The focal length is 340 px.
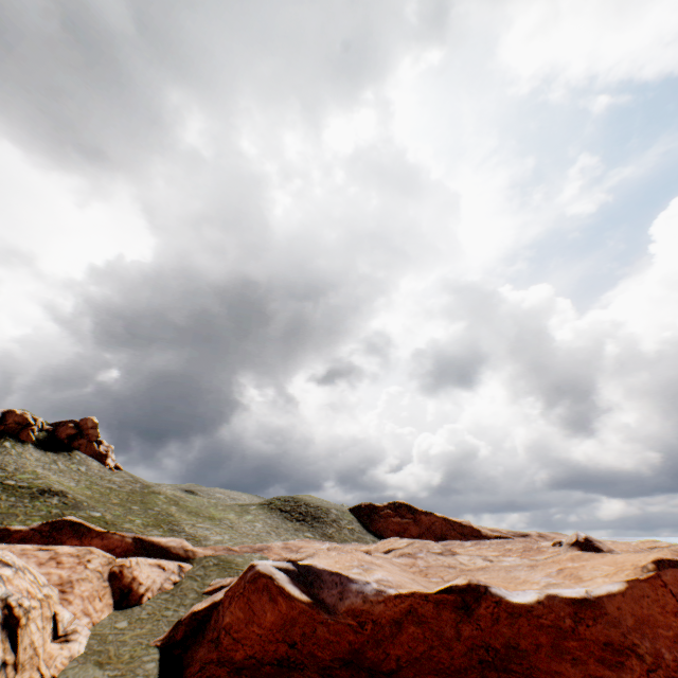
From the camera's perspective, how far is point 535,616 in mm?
14328

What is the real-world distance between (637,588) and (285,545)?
1350 inches

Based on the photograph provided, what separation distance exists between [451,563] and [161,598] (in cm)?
2099

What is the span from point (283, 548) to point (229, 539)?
6.23 metres

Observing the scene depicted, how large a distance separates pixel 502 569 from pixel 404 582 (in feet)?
26.8

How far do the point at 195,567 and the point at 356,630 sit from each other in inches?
802

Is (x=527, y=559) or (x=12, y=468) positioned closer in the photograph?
(x=527, y=559)

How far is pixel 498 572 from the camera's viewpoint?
21.2 m

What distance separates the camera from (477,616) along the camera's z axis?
49.7 feet

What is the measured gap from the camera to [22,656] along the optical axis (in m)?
14.5

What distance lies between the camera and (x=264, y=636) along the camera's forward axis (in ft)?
54.0

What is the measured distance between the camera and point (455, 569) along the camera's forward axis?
23016 mm

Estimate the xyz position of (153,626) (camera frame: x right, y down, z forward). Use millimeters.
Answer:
(-11526, 17830, 21016)

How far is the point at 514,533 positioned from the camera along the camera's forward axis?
201 ft

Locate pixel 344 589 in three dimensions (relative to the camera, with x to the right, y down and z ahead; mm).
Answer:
(290, 12483, 16891)

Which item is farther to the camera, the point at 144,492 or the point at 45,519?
the point at 144,492

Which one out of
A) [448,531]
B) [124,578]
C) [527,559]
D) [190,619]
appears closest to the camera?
[190,619]

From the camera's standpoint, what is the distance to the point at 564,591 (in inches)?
567

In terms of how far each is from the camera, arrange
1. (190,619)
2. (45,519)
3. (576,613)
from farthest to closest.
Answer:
(45,519) → (190,619) → (576,613)

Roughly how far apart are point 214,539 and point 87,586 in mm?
17774

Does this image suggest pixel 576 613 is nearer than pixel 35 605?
Yes

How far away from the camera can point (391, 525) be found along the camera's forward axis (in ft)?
192

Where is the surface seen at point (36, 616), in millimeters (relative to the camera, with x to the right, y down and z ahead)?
(-14122, 12935, 15828)
